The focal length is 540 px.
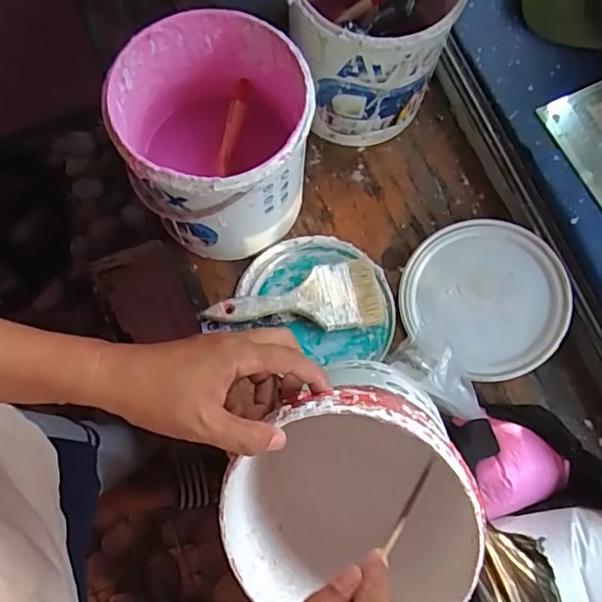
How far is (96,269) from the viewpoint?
4.152ft

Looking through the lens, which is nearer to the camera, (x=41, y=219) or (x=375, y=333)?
(x=375, y=333)

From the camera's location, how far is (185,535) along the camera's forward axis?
47.51 inches

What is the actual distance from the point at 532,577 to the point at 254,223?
40.6 centimetres

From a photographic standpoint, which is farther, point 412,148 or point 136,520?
point 136,520

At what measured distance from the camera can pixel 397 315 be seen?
617mm

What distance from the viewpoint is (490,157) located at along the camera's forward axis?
644 millimetres

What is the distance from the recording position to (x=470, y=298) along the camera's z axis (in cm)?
60.9

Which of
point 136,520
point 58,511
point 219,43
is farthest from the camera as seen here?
point 136,520

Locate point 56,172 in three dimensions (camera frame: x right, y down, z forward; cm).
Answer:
(-68.4, -36.0, 150.8)

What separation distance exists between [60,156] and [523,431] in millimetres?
1426

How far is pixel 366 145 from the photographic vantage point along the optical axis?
670mm

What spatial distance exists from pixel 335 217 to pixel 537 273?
0.237 meters

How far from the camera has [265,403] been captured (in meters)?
0.405

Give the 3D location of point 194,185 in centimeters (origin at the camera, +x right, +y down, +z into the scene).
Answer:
(-8.9, -9.6, 44.8)

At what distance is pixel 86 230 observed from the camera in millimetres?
1415

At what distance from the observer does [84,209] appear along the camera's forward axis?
1410 millimetres

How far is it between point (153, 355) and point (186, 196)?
0.585 feet

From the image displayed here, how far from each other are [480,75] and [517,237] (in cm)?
20.8

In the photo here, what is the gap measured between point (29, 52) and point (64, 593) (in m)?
1.384

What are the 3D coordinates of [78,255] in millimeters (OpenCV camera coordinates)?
(-593, -121, 1437)

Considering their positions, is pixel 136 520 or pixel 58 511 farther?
pixel 136 520

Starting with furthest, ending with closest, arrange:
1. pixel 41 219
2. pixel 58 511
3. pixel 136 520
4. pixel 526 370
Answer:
pixel 41 219, pixel 136 520, pixel 526 370, pixel 58 511
